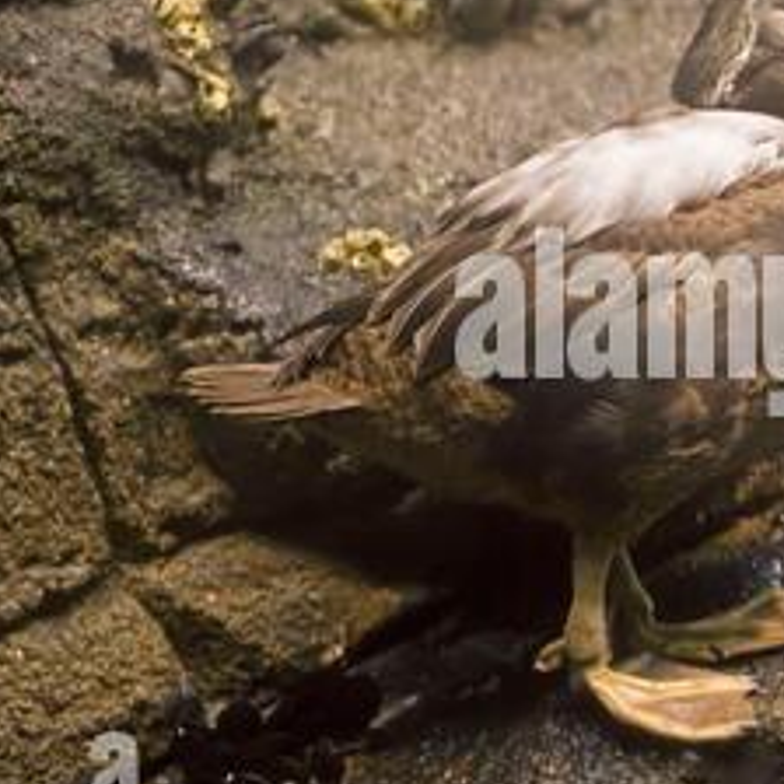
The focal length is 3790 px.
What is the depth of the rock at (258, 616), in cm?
203.9
